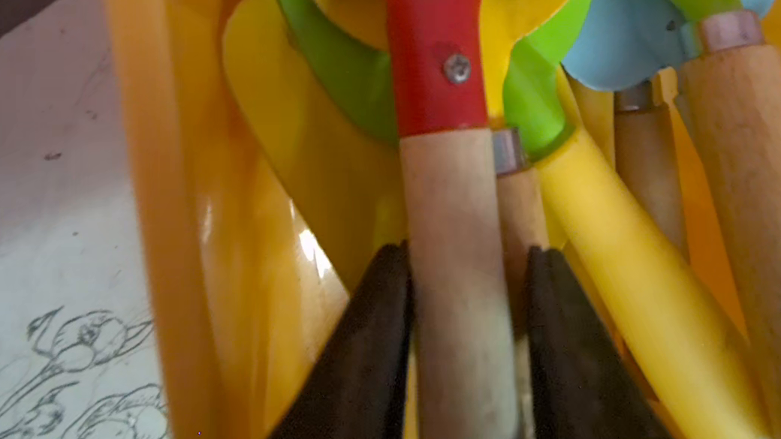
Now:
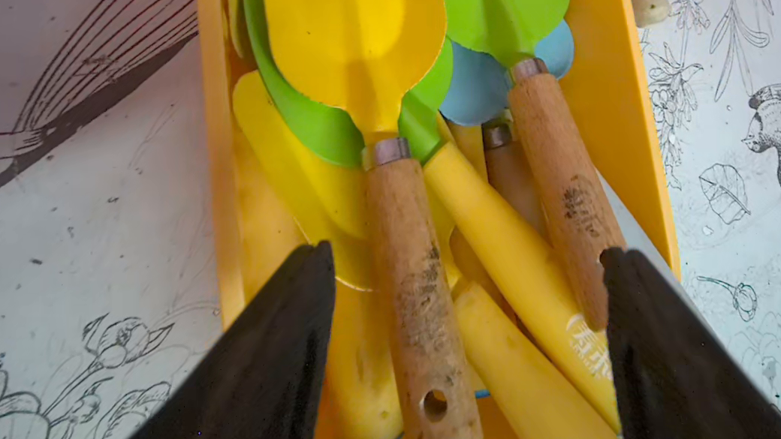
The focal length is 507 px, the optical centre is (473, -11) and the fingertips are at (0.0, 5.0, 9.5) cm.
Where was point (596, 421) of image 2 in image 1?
out of view
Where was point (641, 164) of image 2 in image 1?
out of view
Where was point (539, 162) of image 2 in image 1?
[740, 202]
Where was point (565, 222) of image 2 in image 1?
out of view
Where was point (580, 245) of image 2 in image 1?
out of view
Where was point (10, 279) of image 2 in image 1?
out of view
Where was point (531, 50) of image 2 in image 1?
out of view
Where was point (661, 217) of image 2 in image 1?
out of view
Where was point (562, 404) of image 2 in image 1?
out of view
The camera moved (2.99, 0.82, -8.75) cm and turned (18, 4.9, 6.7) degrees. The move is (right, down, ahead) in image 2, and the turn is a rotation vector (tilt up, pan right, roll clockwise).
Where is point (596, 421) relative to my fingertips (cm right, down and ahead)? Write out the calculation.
In image 1: out of view, so can't triangulate
Depth by eye ≈ 15.7 cm
Right of the camera ≈ 3.9 cm
Down from the camera ≈ 12.6 cm
From the fingertips = (right, down, depth) - fingertips = (3.9, 12.6, 15.7) - (0.0, 5.0, 9.5) = (3.9, 7.6, 6.2) cm
Between the fingers? no
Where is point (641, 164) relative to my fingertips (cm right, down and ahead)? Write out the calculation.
In image 1: out of view, so can't triangulate
Depth by eye ≈ 20.9 cm
Right of the camera ≈ 7.0 cm
Down from the camera ≈ 6.8 cm
From the fingertips = (right, down, depth) - fingertips = (7.0, 6.8, 20.9) - (0.0, 5.0, 9.5) = (7.0, 1.8, 11.4) cm
Between the fingers? no
